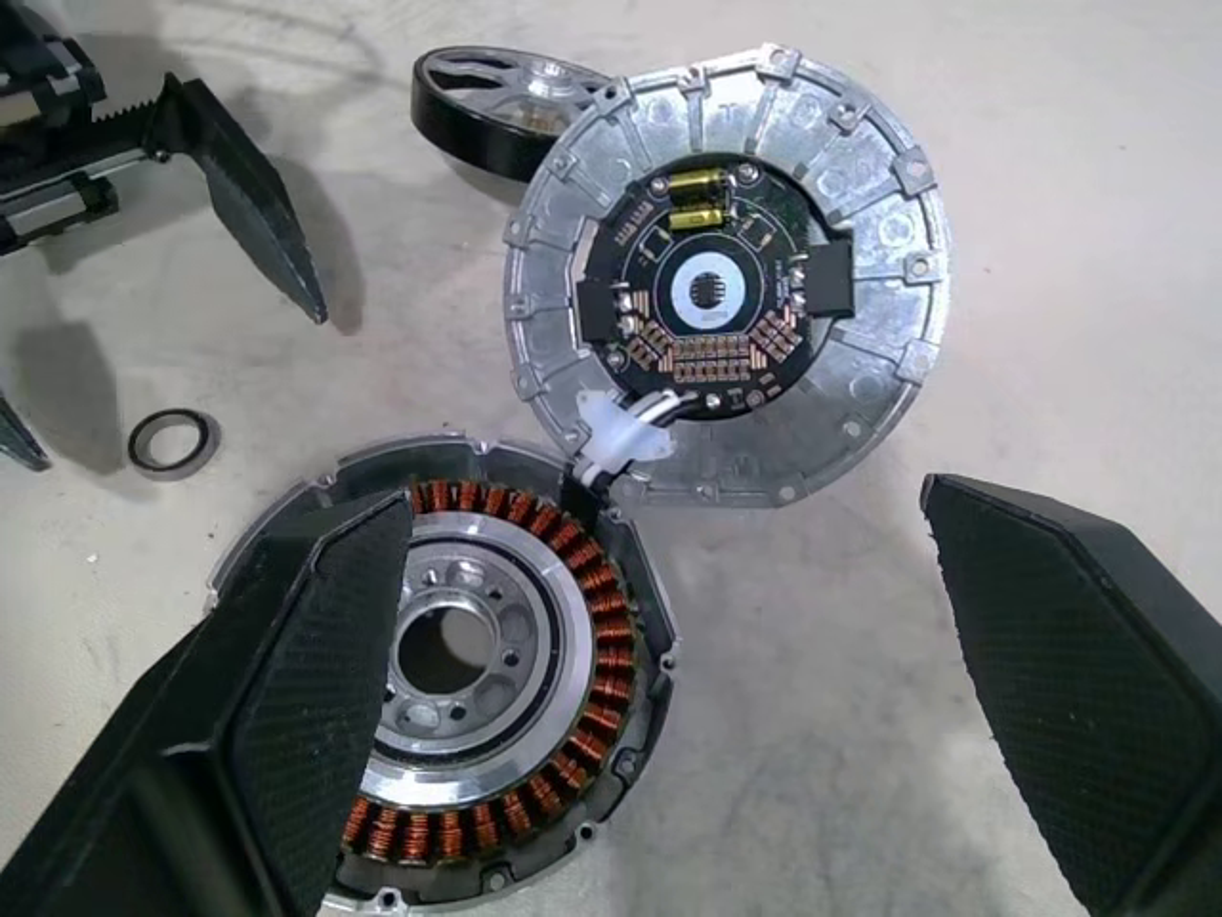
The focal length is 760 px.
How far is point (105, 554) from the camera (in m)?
0.176
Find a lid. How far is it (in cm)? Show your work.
Position in the image: (728, 281)
Opposite edges: (727, 58), (727, 505)
Size in the image = 505 - 58 = 447 px
Physical size ~ 8.9 cm
Depth = focal length * physical size / size in the image = 760 * 8.9 / 447 = 15.1 cm
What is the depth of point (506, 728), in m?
0.144
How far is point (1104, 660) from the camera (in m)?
0.068
